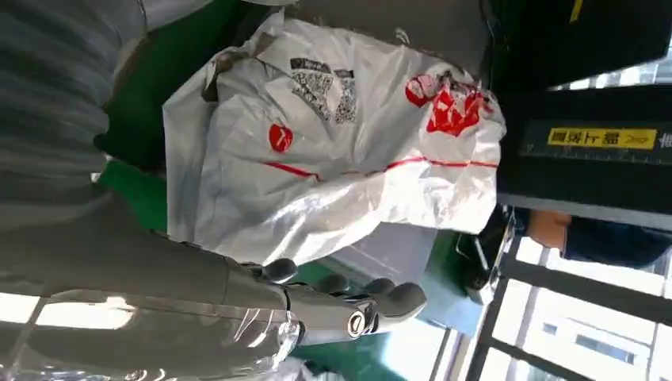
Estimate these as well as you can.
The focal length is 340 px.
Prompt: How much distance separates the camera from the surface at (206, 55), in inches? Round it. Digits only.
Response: 9

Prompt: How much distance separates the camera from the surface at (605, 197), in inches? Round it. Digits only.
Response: 12

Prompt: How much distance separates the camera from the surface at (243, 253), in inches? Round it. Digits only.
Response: 8

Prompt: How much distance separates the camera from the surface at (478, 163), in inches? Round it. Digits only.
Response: 11

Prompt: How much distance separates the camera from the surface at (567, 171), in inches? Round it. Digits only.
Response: 13

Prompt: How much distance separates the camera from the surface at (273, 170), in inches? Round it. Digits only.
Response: 7

